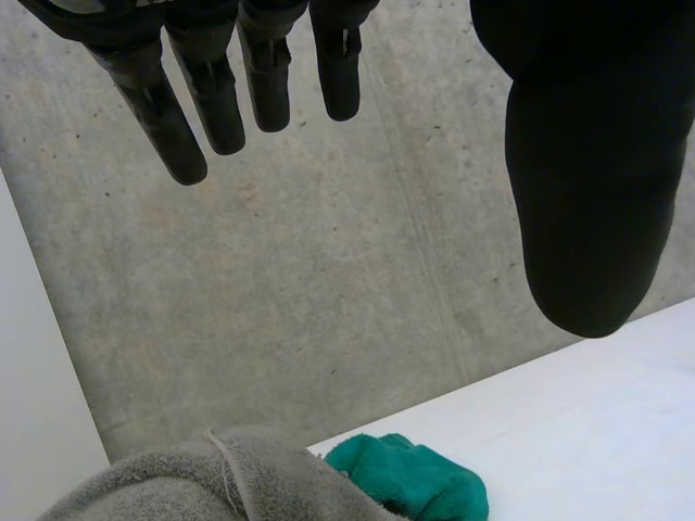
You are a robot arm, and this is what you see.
(1) Tell me which of the spot at <657, 457> and the spot at <630, 408> sits nearer to the lens.
Solution: The spot at <657, 457>, it seems.
(2) Kindly provide the distance between the spot at <261, 220> and the spot at <657, 457>.
Solution: That's roughly 22.2 inches.
(3) Give me the depth of the spot at <364, 224>.
Solution: About 27.0 inches from the camera.
